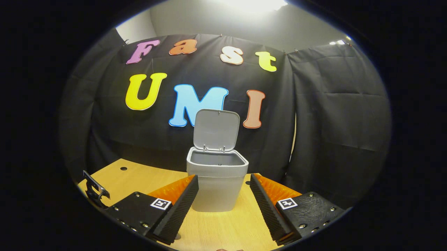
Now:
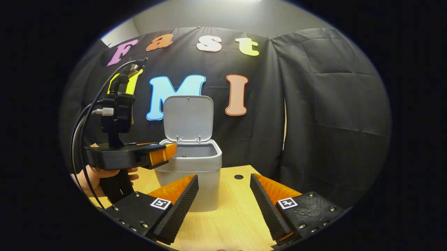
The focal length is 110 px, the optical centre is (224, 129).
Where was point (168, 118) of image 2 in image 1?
[198, 128]
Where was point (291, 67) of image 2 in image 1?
[304, 84]
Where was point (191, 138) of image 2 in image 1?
[216, 147]
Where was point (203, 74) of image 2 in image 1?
[226, 87]
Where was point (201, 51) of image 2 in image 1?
[224, 63]
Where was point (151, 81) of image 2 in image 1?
[175, 88]
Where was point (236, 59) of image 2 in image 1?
[256, 74]
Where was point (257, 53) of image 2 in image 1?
[274, 69]
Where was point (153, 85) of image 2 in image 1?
[177, 92]
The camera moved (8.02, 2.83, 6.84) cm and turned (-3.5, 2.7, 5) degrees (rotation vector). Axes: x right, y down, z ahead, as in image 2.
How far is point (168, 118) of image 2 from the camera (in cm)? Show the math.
Match in image 1: (198, 128)
Lens distortion: too large to triangulate
Depth by eye ≈ 37.8 cm
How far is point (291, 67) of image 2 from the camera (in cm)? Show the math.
Match in image 1: (304, 84)
Lens distortion: too large to triangulate
Depth by eye ≈ 57.4 cm
